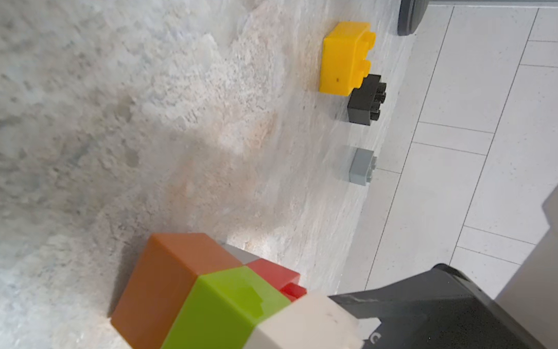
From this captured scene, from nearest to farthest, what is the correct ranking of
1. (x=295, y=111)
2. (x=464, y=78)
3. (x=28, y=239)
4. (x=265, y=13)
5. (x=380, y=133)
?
(x=28, y=239)
(x=265, y=13)
(x=295, y=111)
(x=380, y=133)
(x=464, y=78)

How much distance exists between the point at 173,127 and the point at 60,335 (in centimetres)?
6.3

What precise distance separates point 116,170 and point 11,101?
0.031 metres

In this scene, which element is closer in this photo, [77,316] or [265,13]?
[77,316]

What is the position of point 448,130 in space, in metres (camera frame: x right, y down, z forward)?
(0.306, -0.071, 0.742)

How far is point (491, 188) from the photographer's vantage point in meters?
0.724

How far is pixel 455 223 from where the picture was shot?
739 mm

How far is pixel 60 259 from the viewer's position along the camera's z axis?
2.84 inches

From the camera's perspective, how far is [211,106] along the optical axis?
12.1cm

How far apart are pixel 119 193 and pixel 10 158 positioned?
31 mm

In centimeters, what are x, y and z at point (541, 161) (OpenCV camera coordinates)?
(43.5, -1.5, 70.6)

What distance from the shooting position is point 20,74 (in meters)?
0.058

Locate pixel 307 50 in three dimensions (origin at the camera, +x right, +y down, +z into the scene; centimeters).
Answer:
(1.3, -6.1, 20.0)

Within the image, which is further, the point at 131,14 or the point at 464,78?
the point at 464,78

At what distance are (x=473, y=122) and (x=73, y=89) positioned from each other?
2.526 feet

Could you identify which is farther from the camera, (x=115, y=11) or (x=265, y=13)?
(x=265, y=13)

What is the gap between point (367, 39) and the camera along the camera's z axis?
226 millimetres

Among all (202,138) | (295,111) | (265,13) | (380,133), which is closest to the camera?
(202,138)

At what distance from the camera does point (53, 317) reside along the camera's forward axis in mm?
72

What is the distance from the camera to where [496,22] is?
28.56 inches

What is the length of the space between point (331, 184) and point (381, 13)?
5.88 inches

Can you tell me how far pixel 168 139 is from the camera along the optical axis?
10.2 cm

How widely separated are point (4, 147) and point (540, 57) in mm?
826
